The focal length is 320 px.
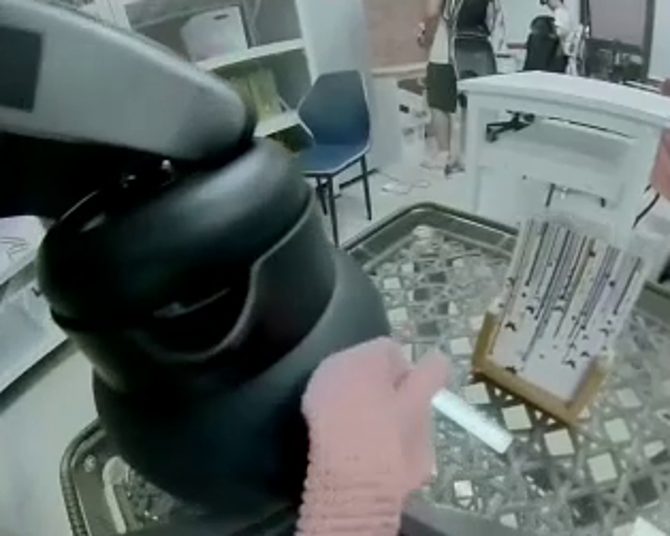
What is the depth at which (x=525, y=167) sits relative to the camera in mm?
924

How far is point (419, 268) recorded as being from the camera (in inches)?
16.31

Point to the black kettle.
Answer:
(193, 347)

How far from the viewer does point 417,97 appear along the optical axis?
258.5 centimetres

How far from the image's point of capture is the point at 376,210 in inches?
81.85

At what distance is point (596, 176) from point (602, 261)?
2.822 ft

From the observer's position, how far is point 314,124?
182.1 cm

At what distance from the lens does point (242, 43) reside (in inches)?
63.66

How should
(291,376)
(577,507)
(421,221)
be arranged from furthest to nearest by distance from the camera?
(421,221) > (577,507) > (291,376)

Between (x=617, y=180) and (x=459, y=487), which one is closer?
(x=459, y=487)

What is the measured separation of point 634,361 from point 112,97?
0.407m

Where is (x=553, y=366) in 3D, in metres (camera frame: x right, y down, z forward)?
(0.171, 0.070, 0.213)

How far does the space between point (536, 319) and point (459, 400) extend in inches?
3.77

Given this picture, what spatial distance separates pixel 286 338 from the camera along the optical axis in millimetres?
90

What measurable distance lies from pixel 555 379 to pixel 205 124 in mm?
274

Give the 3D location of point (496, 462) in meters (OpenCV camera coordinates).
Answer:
(0.126, 0.145, 0.201)

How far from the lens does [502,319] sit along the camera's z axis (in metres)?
0.239

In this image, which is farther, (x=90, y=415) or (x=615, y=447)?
(x=90, y=415)
